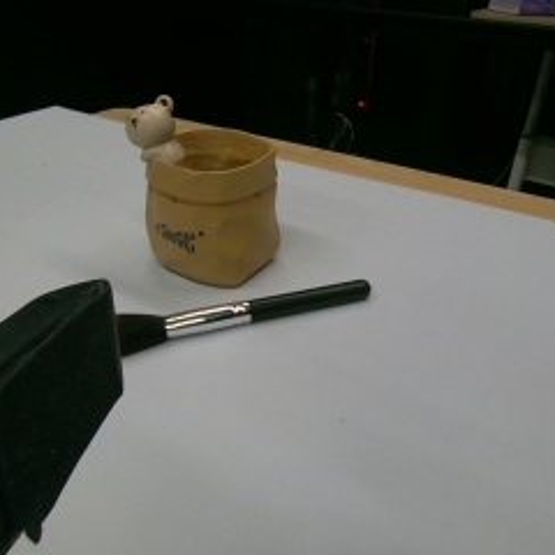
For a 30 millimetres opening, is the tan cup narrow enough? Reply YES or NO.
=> NO
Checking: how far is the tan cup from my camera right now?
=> 283 millimetres
